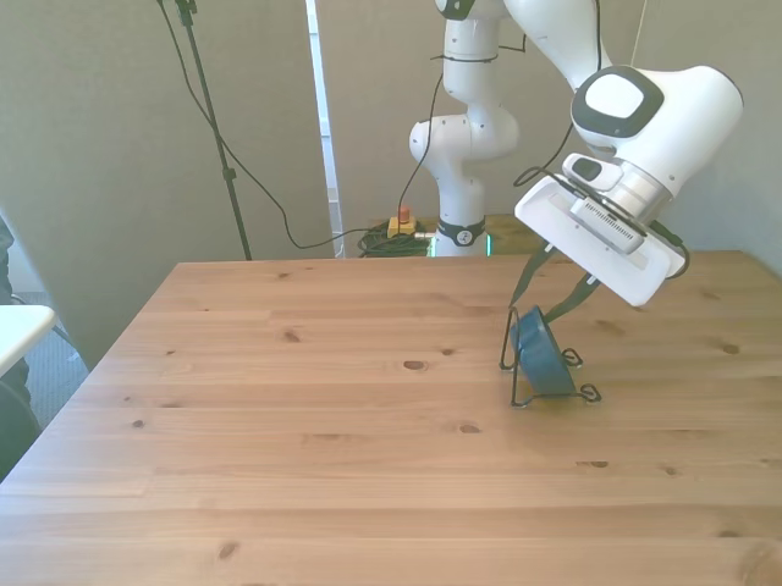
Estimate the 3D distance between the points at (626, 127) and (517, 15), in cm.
26.9
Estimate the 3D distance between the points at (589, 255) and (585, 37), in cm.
34.0
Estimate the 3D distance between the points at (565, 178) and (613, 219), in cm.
7.5
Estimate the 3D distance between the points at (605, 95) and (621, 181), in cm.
10.7
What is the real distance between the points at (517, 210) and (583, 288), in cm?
12.9
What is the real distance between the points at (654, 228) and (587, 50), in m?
0.306
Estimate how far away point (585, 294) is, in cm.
60.0
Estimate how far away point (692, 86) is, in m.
0.523
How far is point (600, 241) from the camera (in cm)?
58.2
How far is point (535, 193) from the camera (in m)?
0.598
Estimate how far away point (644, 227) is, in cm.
55.9
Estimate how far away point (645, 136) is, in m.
0.544
